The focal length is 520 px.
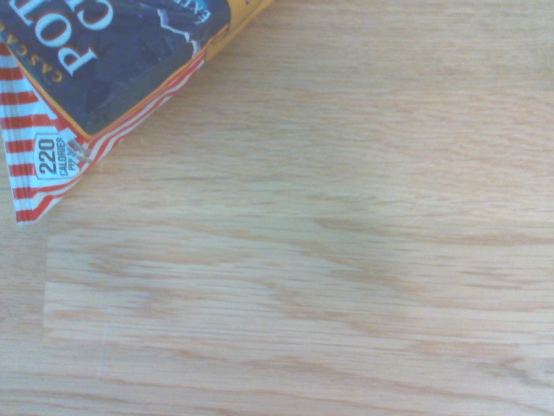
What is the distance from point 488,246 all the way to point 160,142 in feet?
0.451

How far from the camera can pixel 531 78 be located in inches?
8.38

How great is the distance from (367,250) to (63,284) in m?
0.122

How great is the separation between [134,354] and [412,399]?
111 mm

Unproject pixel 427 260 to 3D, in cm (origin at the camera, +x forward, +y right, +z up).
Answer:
(21.0, 6.0, -2.0)

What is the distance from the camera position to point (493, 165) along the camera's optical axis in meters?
0.211

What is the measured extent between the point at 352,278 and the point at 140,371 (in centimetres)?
9.1

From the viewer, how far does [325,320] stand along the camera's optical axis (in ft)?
0.686

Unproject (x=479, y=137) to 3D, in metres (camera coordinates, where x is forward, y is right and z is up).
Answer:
(0.212, 0.081, 0.029)

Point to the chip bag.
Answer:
[104, 60]

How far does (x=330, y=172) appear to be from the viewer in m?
0.211

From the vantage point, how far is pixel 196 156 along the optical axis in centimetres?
21.2

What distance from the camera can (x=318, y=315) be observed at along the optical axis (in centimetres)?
20.9

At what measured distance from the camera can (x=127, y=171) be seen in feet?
0.694

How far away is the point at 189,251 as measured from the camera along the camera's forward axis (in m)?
0.210
